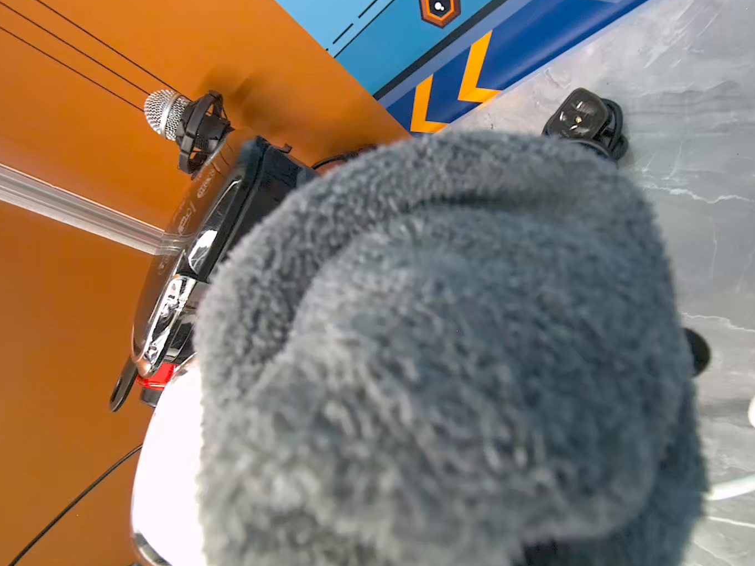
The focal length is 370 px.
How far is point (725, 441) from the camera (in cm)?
22.9
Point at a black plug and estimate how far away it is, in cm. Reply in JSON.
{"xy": [585, 115], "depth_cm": 32.0}
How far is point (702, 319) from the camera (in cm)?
25.4
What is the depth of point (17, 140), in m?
0.59
